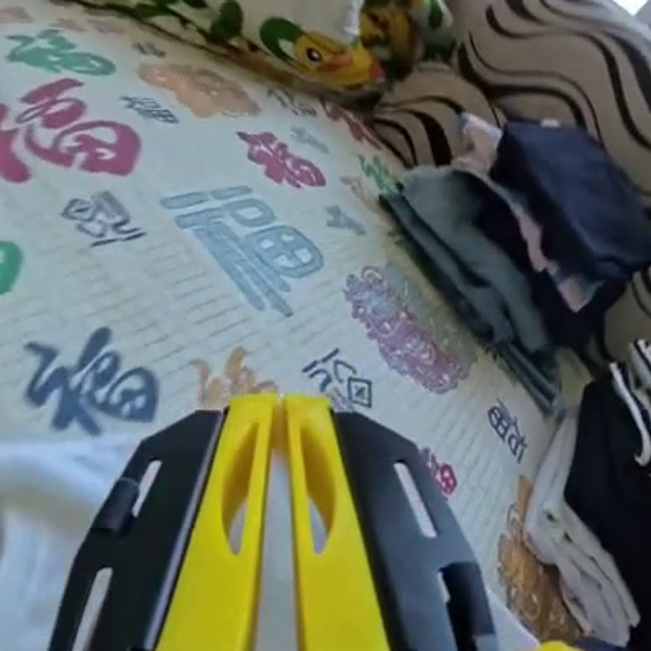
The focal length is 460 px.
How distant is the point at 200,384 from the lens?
0.32 meters

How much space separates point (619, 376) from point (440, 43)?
84.4 cm

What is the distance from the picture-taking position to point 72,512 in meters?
0.22

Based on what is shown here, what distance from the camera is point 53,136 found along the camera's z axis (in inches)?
15.99

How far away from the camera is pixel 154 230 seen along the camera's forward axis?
1.303ft

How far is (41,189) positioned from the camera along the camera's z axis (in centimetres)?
35.4

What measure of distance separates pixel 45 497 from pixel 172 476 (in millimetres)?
192

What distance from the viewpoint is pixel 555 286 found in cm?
59.0

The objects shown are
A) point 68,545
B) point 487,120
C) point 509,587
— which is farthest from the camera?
point 487,120

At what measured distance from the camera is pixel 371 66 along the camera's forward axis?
89.5 centimetres

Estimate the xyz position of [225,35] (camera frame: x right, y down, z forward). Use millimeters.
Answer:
(-176, -562, 785)

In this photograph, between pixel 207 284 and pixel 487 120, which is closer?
pixel 207 284

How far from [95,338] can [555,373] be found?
24.30 inches

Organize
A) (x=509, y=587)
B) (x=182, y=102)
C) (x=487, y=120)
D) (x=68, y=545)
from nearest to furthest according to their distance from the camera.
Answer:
(x=68, y=545)
(x=509, y=587)
(x=182, y=102)
(x=487, y=120)

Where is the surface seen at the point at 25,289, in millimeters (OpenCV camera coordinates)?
(-213, -32, 287)

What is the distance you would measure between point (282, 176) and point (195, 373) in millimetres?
351

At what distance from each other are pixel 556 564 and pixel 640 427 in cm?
17.2

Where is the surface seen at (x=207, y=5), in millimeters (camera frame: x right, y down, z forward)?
(-204, -613, 749)

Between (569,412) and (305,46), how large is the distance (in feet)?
2.41

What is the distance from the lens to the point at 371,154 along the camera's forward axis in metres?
0.83

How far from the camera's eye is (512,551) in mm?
392

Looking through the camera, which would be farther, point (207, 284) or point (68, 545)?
point (207, 284)

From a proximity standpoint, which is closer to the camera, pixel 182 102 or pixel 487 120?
pixel 182 102
